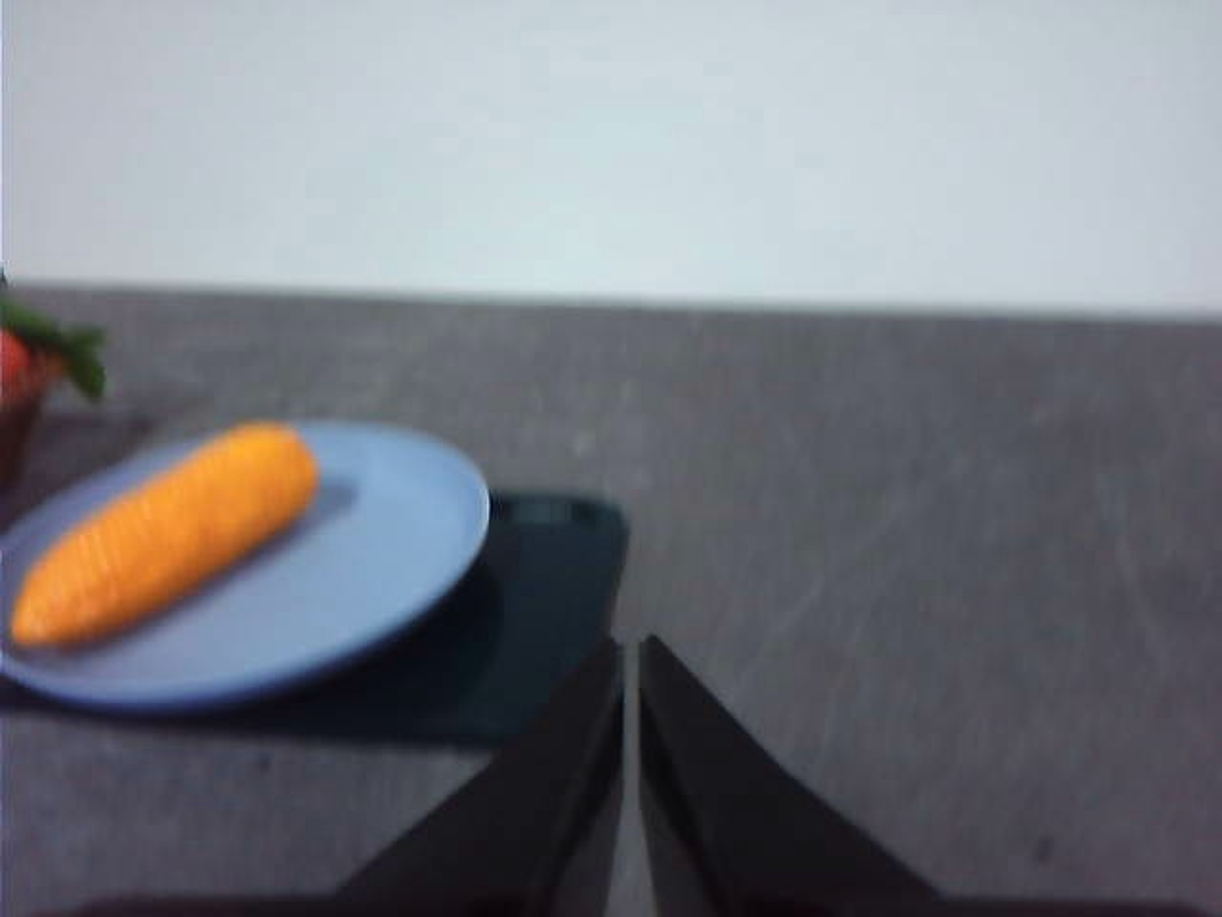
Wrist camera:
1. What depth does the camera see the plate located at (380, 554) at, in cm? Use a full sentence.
The plate located at (380, 554) sits 38.6 cm from the camera.
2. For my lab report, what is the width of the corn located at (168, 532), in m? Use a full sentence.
The width of the corn located at (168, 532) is 0.046 m.
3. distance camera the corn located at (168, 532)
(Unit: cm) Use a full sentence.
The estimated depth of the corn located at (168, 532) from the camera is 33.8 cm.
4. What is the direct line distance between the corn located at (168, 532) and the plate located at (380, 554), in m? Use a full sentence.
The vector from the corn located at (168, 532) to the plate located at (380, 554) has a length of 0.085 m.
